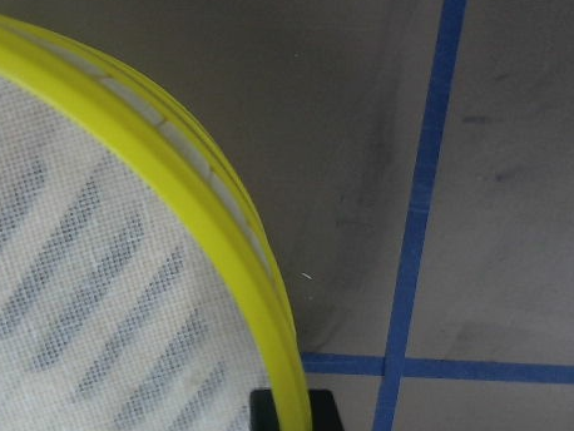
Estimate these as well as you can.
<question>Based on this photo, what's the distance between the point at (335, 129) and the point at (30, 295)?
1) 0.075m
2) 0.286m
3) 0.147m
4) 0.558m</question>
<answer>3) 0.147m</answer>
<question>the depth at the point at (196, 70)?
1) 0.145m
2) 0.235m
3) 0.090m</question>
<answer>2) 0.235m</answer>
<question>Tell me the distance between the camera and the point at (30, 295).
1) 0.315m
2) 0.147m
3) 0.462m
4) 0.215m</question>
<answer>2) 0.147m</answer>
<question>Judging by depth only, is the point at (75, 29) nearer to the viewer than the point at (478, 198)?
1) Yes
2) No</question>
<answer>1) Yes</answer>
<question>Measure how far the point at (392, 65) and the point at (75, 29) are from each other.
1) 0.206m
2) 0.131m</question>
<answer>2) 0.131m</answer>
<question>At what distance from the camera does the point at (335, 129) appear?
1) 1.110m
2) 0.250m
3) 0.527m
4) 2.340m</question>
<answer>2) 0.250m</answer>
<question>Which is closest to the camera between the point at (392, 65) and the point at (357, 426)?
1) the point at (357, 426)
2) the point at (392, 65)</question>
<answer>2) the point at (392, 65)</answer>
